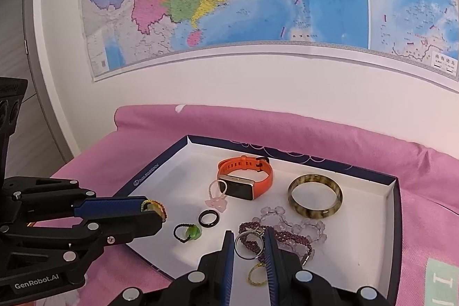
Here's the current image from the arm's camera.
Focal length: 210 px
To pick up the orange watch @ (238,187), how wide is it across? Answer: 61 mm
